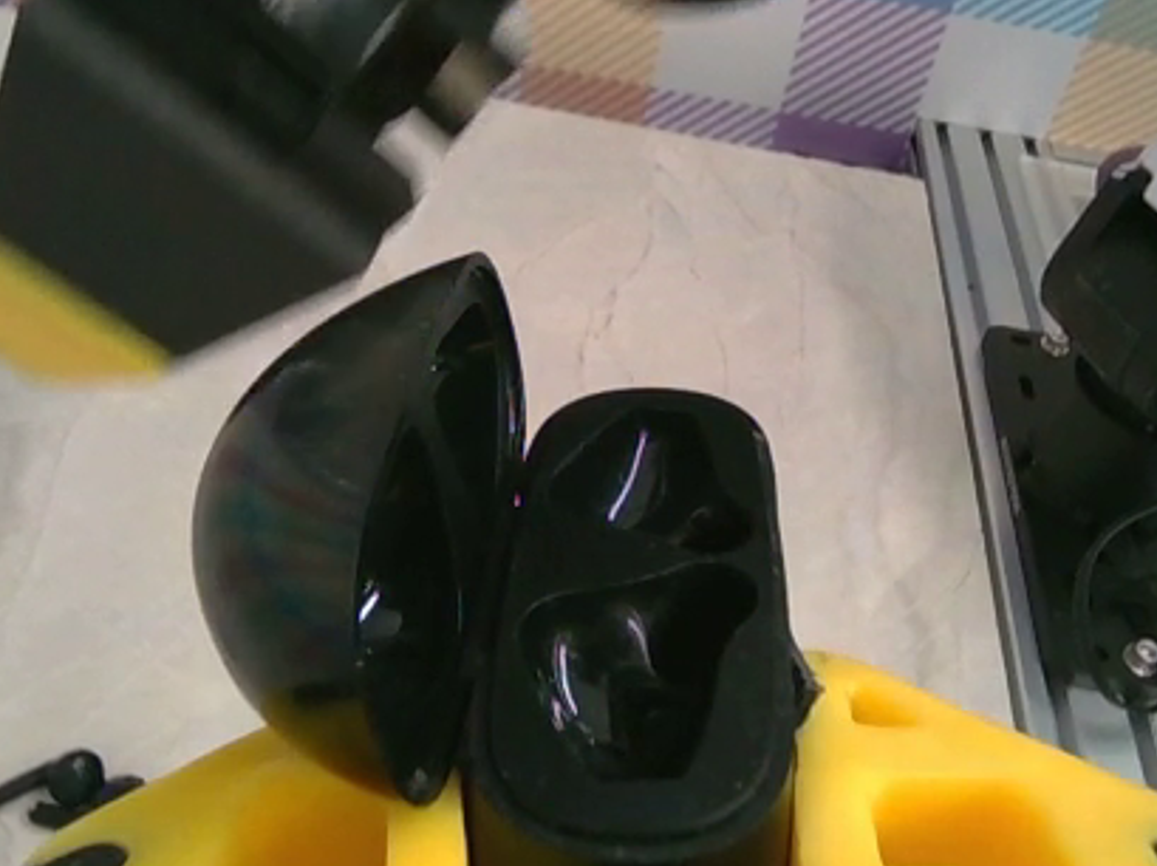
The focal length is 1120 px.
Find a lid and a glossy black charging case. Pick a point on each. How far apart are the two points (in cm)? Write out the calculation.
Lid: at (357, 479), depth ≈ 6.7 cm
Glossy black charging case: at (553, 621), depth ≈ 7.4 cm
Gap across the image ≈ 1.5 cm
Depth gap = 7.4 − 6.7 = 0.7 cm
Total distance = √(gap across the image² + depth gap²) = √(1.5² + 0.7²) = 1.7 cm
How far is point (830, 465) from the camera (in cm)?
48.5
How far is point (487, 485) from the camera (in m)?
0.08
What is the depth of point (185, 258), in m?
0.17
